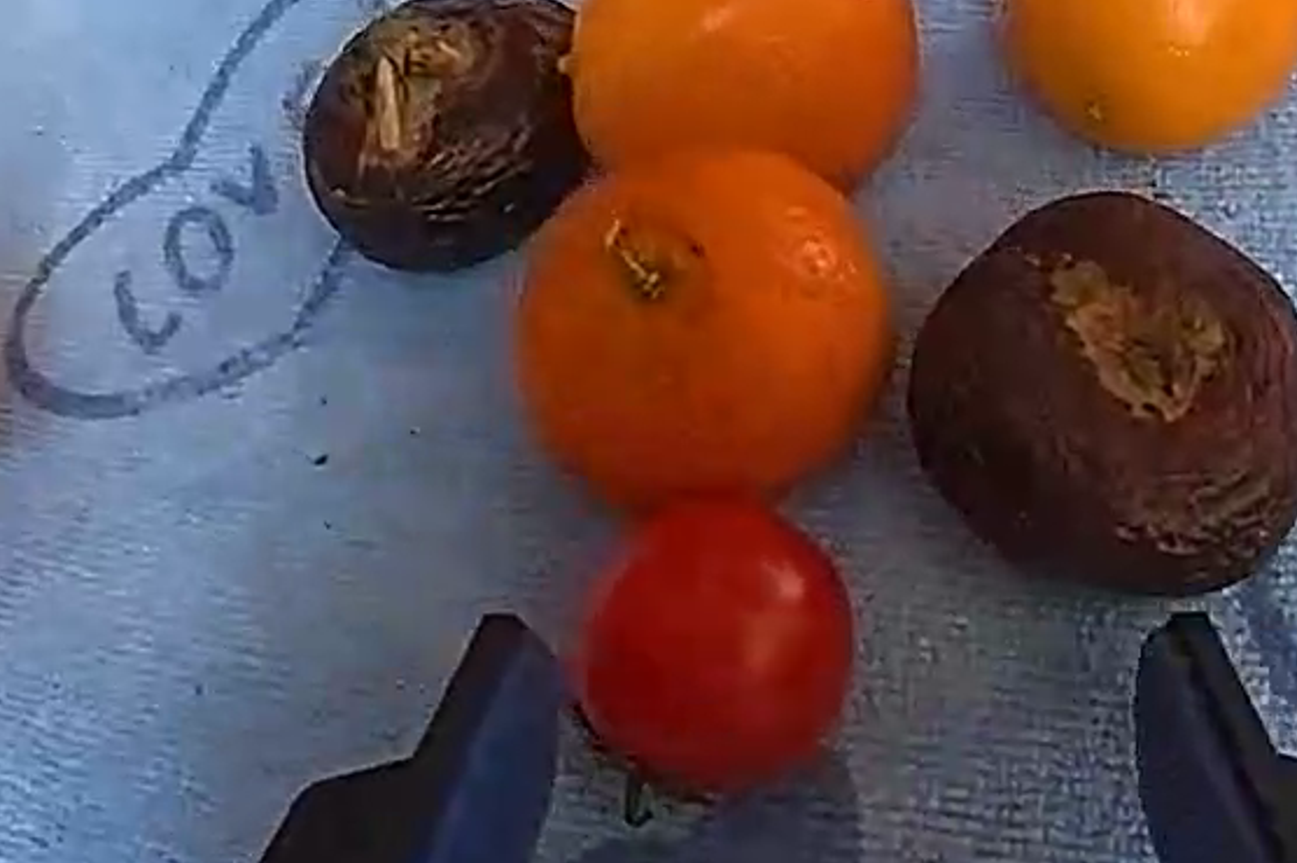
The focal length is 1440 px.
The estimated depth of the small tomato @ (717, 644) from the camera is 12 cm.
